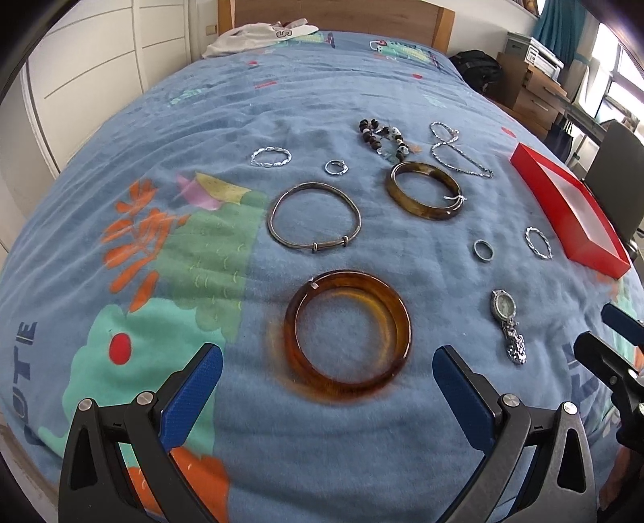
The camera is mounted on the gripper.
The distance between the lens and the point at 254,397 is 11.5cm.
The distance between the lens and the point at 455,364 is 8.6cm.
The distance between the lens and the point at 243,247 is 16.3cm.
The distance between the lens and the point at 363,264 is 16.5cm.
